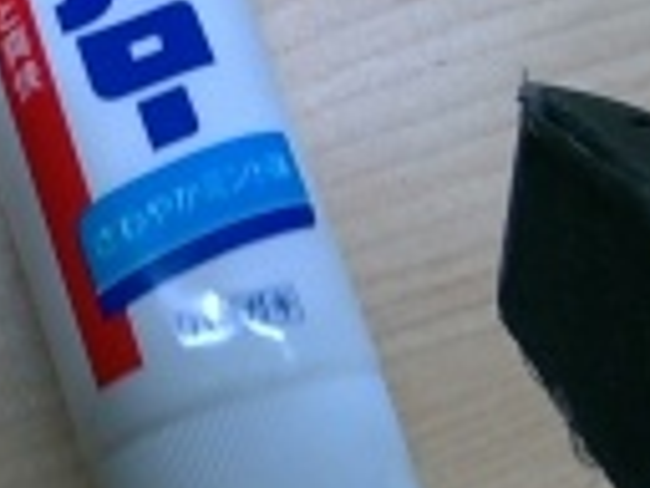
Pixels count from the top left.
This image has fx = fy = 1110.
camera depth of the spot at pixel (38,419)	16 cm.
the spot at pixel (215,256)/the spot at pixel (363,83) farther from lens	The spot at pixel (363,83).
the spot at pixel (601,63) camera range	20 cm.
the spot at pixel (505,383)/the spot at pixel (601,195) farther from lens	The spot at pixel (505,383).
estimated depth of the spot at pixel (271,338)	13 cm.
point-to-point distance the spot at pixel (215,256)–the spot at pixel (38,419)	4 cm.
